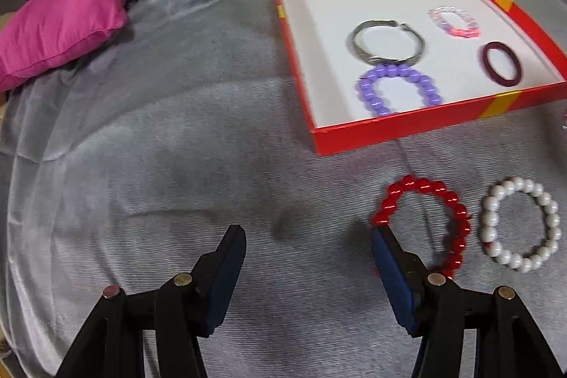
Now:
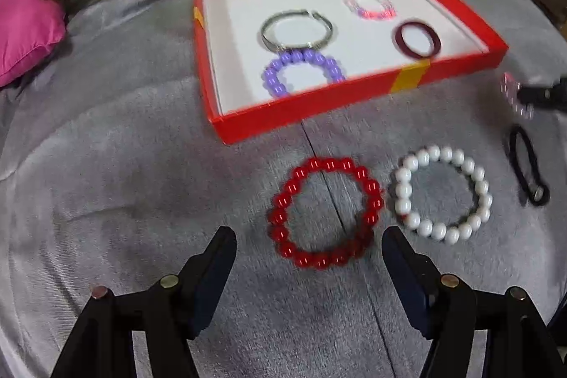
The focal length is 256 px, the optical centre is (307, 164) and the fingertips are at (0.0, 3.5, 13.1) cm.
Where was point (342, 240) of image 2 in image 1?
[432, 264]
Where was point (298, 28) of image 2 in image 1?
[388, 39]
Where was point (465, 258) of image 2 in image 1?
[531, 287]
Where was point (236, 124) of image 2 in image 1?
[337, 137]
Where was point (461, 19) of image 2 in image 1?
[538, 44]
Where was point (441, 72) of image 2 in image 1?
[526, 101]
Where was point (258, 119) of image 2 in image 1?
[359, 134]
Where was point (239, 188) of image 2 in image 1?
[334, 202]
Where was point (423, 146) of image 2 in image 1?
[509, 177]
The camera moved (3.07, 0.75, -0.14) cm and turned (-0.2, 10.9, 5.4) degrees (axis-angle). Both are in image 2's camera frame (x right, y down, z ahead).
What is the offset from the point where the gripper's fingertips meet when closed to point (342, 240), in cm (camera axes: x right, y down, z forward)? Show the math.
In image 1: (432, 264)
Lens distortion: too large to triangulate
Estimated depth ≈ 13.5 cm
Right of the camera ≈ 1.9 cm
Down from the camera ≈ 4.2 cm
From the fingertips = (right, down, depth) − fingertips = (1.9, 4.2, 13.5) − (0.0, 3.5, 13.1) = (1.9, 0.7, 0.4) cm
Between the fingers? yes
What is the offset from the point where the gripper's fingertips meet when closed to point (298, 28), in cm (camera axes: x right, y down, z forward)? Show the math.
In image 1: (388, 39)
Lens distortion: too large to triangulate
Estimated depth ≈ 20.7 cm
Right of the camera ≈ -0.8 cm
Down from the camera ≈ -12.3 cm
From the fingertips = (right, down, depth) − fingertips = (-0.8, -12.3, 20.7) − (0.0, 3.5, 13.1) = (-0.8, -15.8, 7.6) cm
Between the fingers? no
